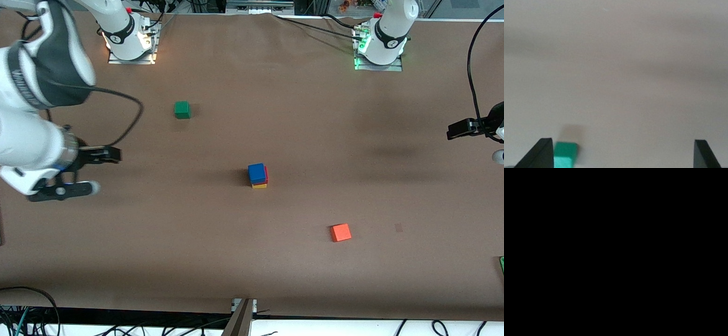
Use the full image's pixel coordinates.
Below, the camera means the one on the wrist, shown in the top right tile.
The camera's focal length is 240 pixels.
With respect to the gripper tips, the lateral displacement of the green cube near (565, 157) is 15.5 cm left.
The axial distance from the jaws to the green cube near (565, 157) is 34.1 cm.
